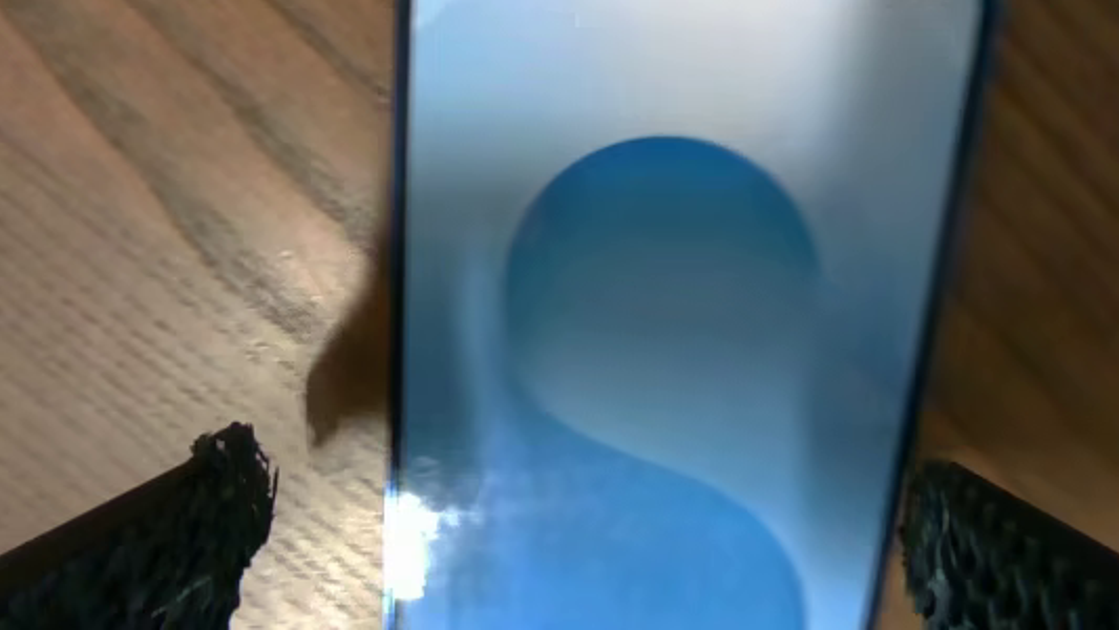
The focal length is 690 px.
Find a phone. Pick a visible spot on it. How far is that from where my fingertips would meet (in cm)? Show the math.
Where the fingertips would meet: at (578, 493), depth ≈ 9.5 cm
Phone: at (689, 74), depth ≈ 9.2 cm
Ahead = object depth - fingertip depth = 9.2 - 9.5 = -0.3 cm
Right of the fingertips ≈ 1.5 cm
Down from the fingertips ≈ -5.8 cm
Total distance = √(ahead² + right² + down²) = √((-0.3)² + 1.5² + (-5.8)²) = 6.0 cm
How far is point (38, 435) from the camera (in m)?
0.11
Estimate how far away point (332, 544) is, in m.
0.11
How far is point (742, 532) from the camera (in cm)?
10.5
